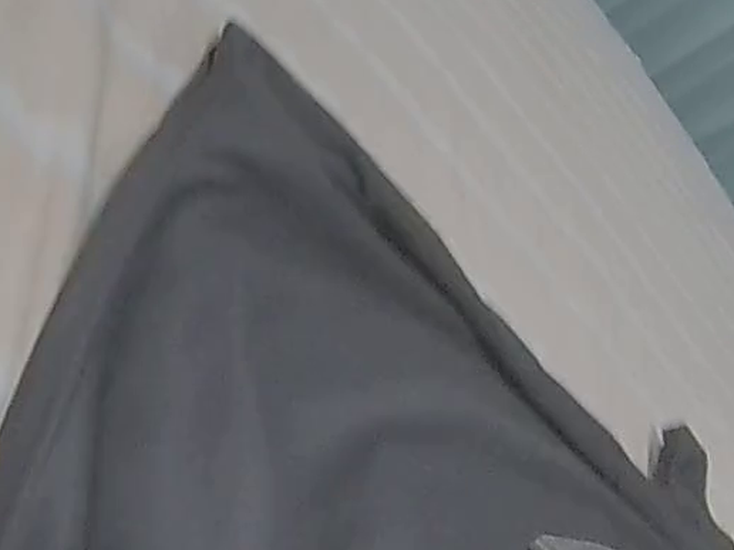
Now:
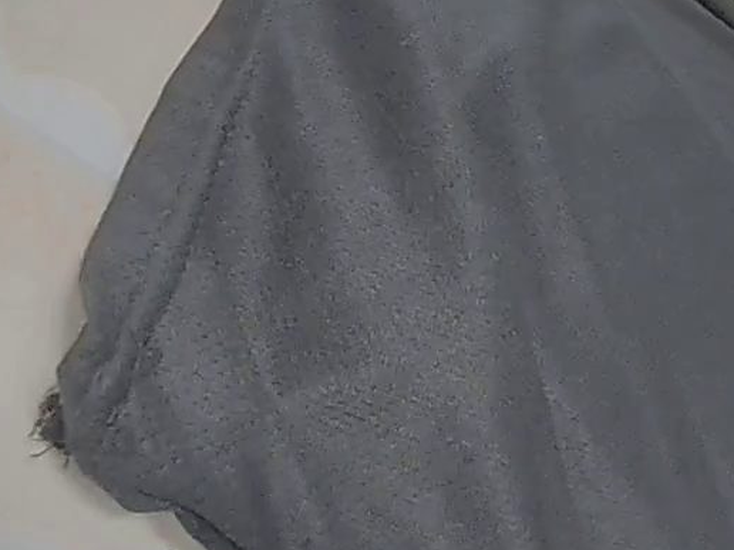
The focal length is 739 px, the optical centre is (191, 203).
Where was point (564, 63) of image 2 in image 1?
out of view
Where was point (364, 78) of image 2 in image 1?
out of view
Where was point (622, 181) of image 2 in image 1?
out of view
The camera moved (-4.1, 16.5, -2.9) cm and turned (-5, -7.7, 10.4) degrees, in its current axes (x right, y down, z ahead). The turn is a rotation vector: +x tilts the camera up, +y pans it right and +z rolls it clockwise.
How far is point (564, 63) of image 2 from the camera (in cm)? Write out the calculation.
Same point in image 1: out of view, so can't triangulate
Depth by eye ≈ 23.5 cm
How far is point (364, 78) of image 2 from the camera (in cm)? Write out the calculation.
Same point in image 1: out of view, so can't triangulate
Depth by eye ≈ 17.7 cm
